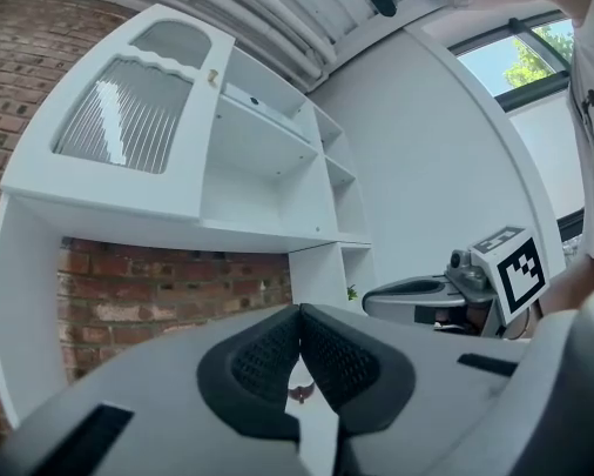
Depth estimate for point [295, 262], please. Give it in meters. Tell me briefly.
Point [295, 262] appears at a camera distance of 0.719 m.
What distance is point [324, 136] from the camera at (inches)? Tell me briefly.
The z-distance from the camera to point [324, 136] is 36.3 in.
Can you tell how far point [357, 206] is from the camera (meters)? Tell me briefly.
Point [357, 206] sits 0.831 m from the camera.
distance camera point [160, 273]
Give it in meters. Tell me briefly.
The distance between the lens and point [160, 273] is 0.458 m.
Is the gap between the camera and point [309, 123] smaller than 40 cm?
no
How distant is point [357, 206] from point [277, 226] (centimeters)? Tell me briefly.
As the crow flies, point [277, 226] to point [357, 206] is 40.5 cm.
